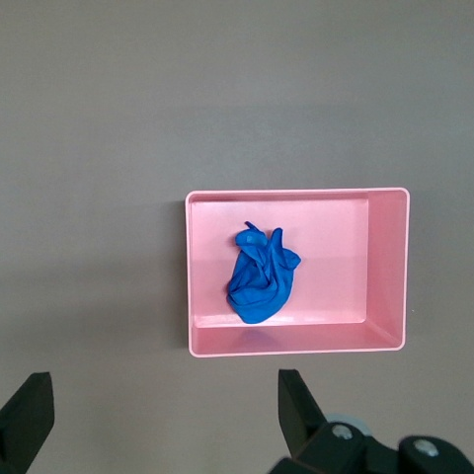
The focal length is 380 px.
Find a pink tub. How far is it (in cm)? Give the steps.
Location: (298, 339)
Edge pixels: (297, 191), (299, 353)
Apparent size = √((299 − 297)² + (353 − 191)²) = 162 px
Real size ≈ 25.6 cm
Distance from the camera = focal length × real size ÷ apparent size = 380 × 25.6 ÷ 162 = 60.0 cm
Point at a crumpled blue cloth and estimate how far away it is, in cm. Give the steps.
Location: (263, 276)
Edge pixels: (256, 322), (269, 237)
Apparent size = √((269 − 256)² + (322 − 237)²) = 86 px
Real size ≈ 14.7 cm
Distance from the camera = focal length × real size ÷ apparent size = 380 × 14.7 ÷ 86 = 65.0 cm
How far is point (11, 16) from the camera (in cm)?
59.8
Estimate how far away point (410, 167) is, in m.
0.635
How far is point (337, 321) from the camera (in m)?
0.660
